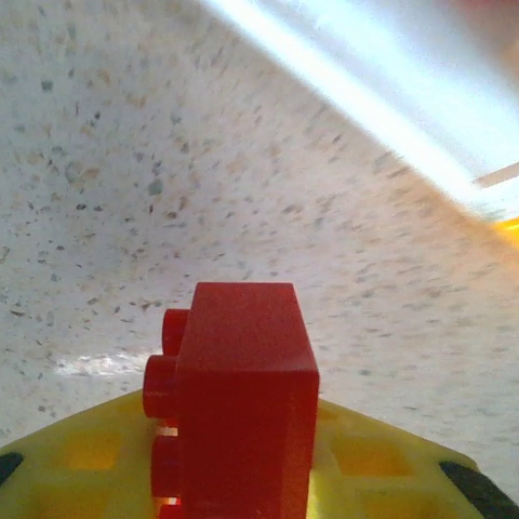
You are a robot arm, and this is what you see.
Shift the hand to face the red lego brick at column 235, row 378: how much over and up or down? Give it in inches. Before approaching the red lego brick at column 235, row 378, the arm must first move 0.0 inches right and 1.1 inches up.
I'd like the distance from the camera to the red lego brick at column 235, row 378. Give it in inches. From the lens, the red lego brick at column 235, row 378 is about 2.6 inches away.
